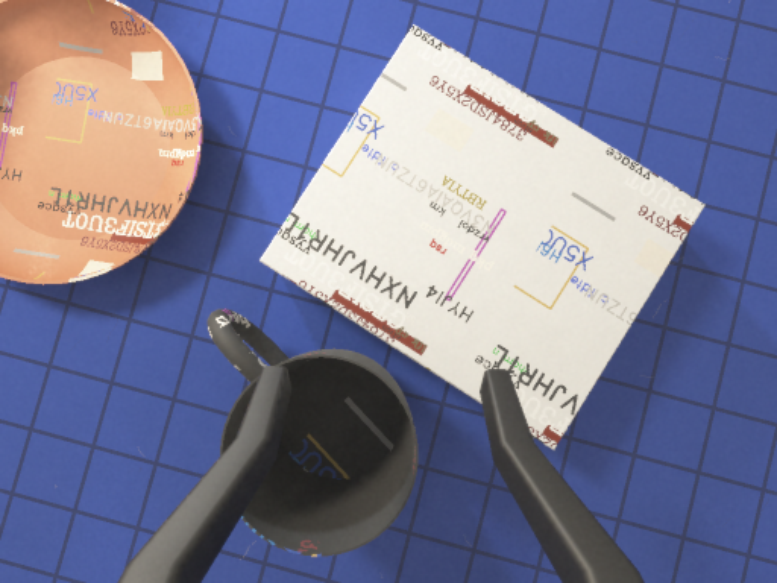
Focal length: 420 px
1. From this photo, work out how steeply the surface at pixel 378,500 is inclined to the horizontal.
Around 87 deg.
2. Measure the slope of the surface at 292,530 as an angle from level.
Around 89 deg.
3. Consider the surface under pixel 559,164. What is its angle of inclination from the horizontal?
Around 0 deg.
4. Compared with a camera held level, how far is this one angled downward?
Around 88 deg.
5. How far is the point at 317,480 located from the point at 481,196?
Around 17.5cm.
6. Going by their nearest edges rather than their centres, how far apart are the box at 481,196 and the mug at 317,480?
Around 1.1cm.
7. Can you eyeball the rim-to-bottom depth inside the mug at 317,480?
Around 6.4cm.
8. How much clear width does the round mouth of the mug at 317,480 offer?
Around 8.0cm.
